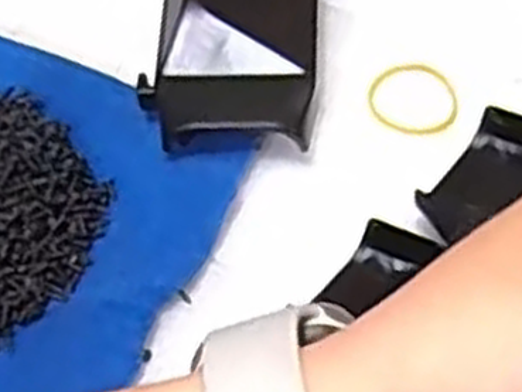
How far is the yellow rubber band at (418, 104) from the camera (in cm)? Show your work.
Edges: (366, 99), (458, 99)
Actual size ≈ 3.0 cm
Size in the image = 458 - 366 = 92 px
Focal length ≈ 1070 px
Depth = focal length · actual size / size in the image = 1070 · 3.0 / 92 = 34.9 cm
